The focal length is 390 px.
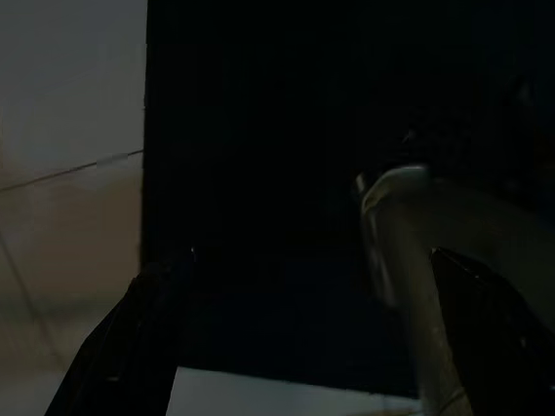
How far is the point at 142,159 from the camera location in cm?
65.4

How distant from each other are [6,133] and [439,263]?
785 mm

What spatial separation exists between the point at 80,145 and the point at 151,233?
190 mm

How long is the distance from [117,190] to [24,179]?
6.99 inches

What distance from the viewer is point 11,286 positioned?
75.4cm

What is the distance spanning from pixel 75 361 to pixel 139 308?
1.5cm

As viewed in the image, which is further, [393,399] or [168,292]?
[393,399]

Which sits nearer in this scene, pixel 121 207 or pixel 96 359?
pixel 96 359

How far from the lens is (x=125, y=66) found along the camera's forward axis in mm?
628

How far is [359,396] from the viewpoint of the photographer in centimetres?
75.7

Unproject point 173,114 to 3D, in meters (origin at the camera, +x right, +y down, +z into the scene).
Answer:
(-0.164, -0.149, 0.624)

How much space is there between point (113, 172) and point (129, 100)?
4.94 inches

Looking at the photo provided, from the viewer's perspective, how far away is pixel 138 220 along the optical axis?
68.3 cm

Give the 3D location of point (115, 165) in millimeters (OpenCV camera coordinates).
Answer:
(-274, -73, 668)

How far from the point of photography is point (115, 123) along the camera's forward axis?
65.1 cm

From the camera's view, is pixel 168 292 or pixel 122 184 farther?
pixel 122 184

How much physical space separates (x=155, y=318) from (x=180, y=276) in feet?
0.037

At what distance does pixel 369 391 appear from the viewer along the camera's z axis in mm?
753

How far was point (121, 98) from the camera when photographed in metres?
0.640

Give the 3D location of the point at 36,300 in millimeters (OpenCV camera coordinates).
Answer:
(-464, 179, 751)

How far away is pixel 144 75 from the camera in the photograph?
624mm
